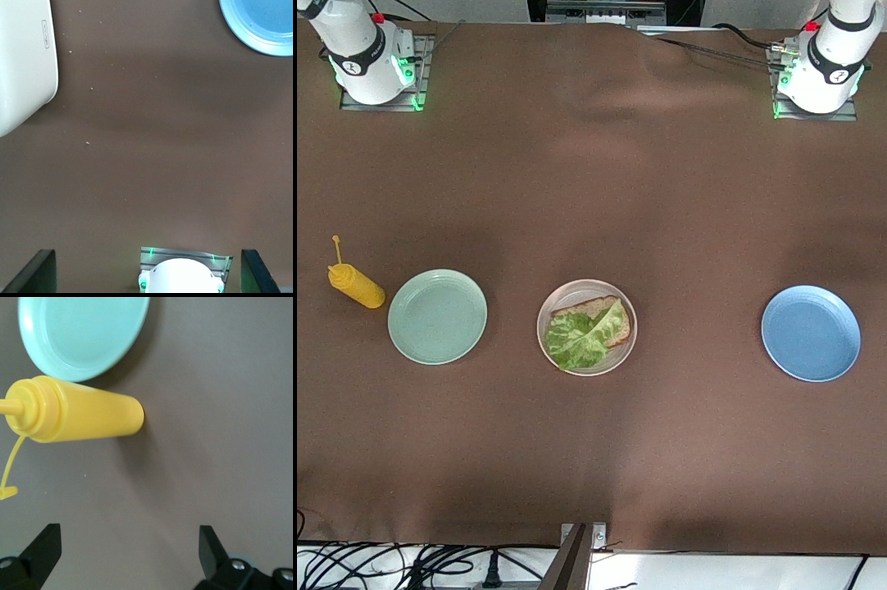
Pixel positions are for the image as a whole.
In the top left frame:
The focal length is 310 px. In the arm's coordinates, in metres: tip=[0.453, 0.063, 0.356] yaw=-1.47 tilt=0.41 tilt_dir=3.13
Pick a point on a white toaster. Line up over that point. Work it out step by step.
White toaster: pixel (6, 29)
Spot straight below the gripper: (173, 65)
Gap right in the picture ≈ -0.173 m
Gap up in the picture ≈ 0.081 m
Picture right, in the arm's axes = (cos(yaw), sin(yaw)) = (cos(-1.47), sin(-1.47)) = (0.101, -0.995)
Picture up, in the arm's axes = (-sin(yaw), cos(yaw)) = (0.995, 0.101)
Move = gap right × picture right + gap up × picture up = -0.173 × (0.101, -0.995) + 0.081 × (0.995, 0.101) = (0.063, 0.180) m
New position = tip + move = (0.453, 0.063) + (0.063, 0.180) = (0.516, 0.243) m
Distance to move = √(0.063² + 0.180²) = 0.191 m
Lined up before moving (within 0.02 m)? 0.191 ≥ 0.02, so no
